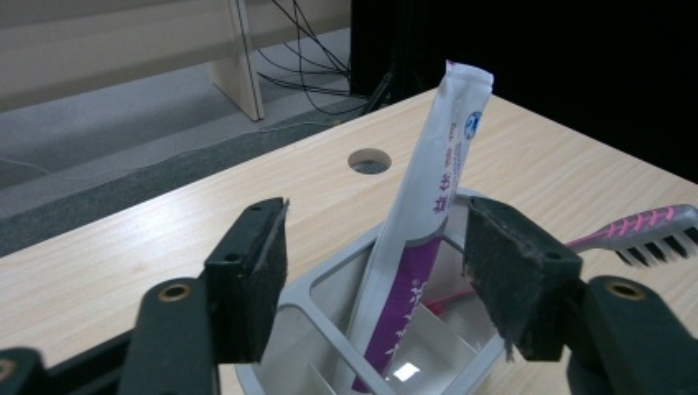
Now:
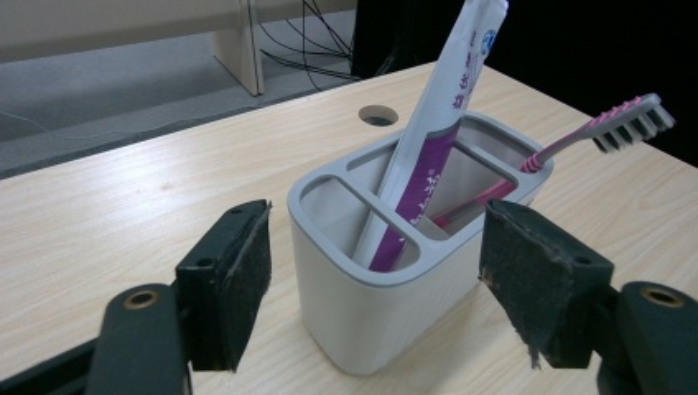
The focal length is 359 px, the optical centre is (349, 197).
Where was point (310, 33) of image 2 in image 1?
[306, 53]
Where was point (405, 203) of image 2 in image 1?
[389, 314]
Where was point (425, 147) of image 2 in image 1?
[405, 256]
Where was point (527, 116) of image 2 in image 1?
[532, 148]
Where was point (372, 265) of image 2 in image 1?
[357, 382]
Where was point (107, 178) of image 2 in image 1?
[76, 263]
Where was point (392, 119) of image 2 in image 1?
[385, 163]
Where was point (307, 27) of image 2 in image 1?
[302, 48]
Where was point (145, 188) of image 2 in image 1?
[116, 272]
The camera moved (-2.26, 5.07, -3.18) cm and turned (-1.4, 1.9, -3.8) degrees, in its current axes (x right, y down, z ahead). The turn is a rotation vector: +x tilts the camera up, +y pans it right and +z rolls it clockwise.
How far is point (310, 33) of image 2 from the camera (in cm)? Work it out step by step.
Match in image 1: (306, 53)
Lens distortion: small
Corrected for the turn = (306, 53) rotated by (1.4, -1.9, 3.8) degrees = (303, 39)
Disparity in x = 303 - 310 = -7 px, too small to triangulate
Estimated depth ~ 209.2 cm
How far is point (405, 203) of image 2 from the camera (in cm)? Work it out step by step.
Match in image 1: (389, 314)
Lens distortion: small
Corrected for the turn = (389, 314) rotated by (1.4, -1.9, 3.8) degrees = (369, 306)
Disparity in y = 306 - 203 = 103 px
Pixels from centre = 306 - 197 = 109 px
Depth = (focal length * move down - pixels from centre * move ahead) / disparity = (359 * 5.07 - 109 * (-3.18)) / 103 = (1820.13 - (-346.62)) / 103 = 2166.75 / 103 = 21.0 cm
